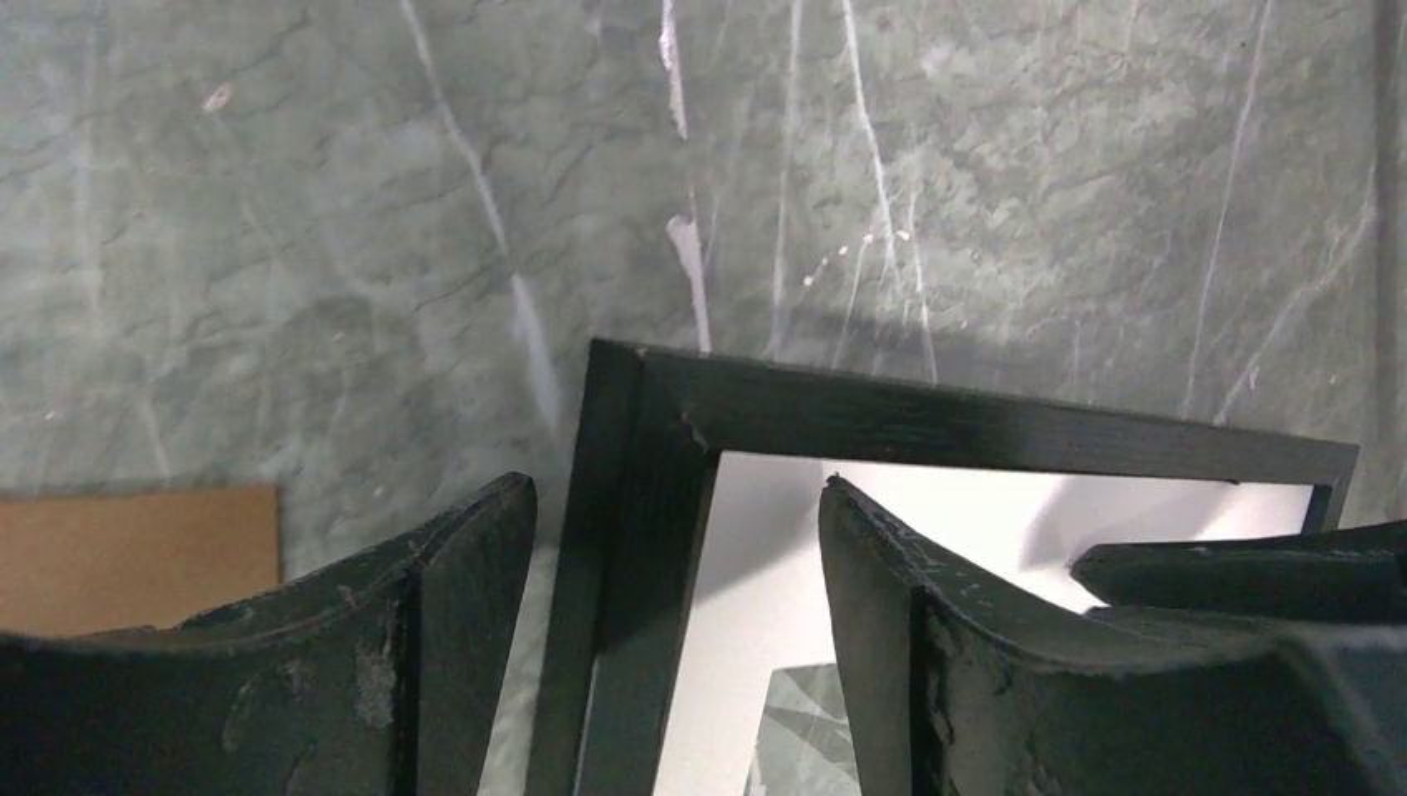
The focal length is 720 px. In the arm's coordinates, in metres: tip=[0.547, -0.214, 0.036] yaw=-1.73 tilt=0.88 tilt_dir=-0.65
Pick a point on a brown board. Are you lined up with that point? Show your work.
Brown board: pixel (125, 559)
Spot straight below the gripper: (672, 486)
Error right in the image ≈ -0.094 m
Error up in the image ≈ -0.005 m
Image right, in the arm's axes = (cos(yaw), sin(yaw)) = (cos(-1.73), sin(-1.73)) = (-0.159, -0.987)
Image up, in the arm's axes = (-sin(yaw), cos(yaw)) = (0.987, -0.159)
Move = error right × image right + error up × image up = -0.094 × (-0.159, -0.987) + (-0.005) × (0.987, -0.159) = (0.010, 0.094) m
Goal = tip + move = (0.547, -0.214) + (0.010, 0.094) = (0.557, -0.120) m
Distance to move = √(0.010² + 0.094²) = 0.095 m
Lined up (within 0.02 m)? 0.095 ≥ 0.02, so no
